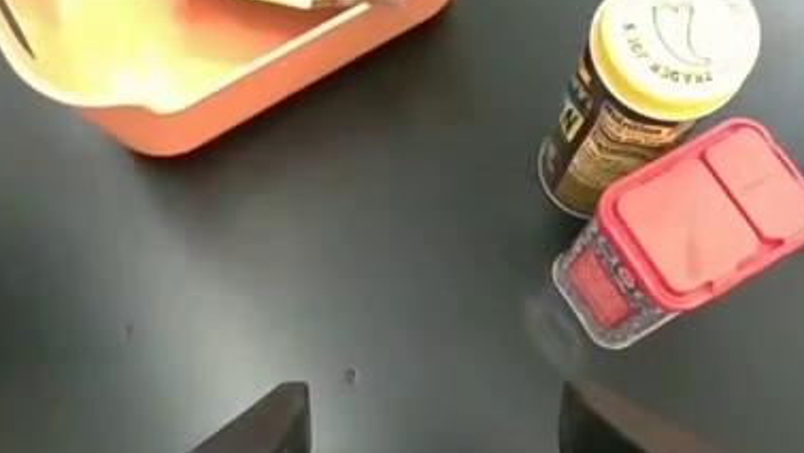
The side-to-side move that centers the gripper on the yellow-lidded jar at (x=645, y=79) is 7 centimetres right.
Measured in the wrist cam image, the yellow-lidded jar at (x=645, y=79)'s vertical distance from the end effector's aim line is 4 centimetres up.
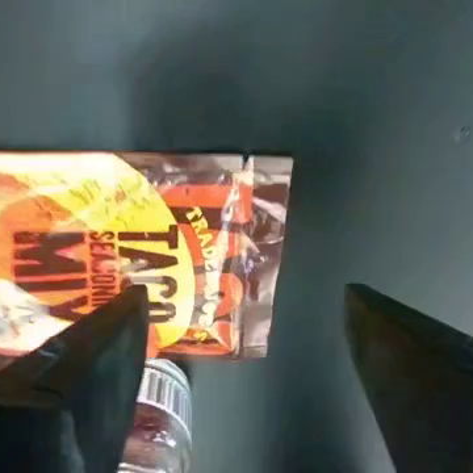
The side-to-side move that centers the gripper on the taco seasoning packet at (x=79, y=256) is 6 centimetres left.
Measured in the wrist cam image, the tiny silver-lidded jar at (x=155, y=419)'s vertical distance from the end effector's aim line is 5 centimetres down.
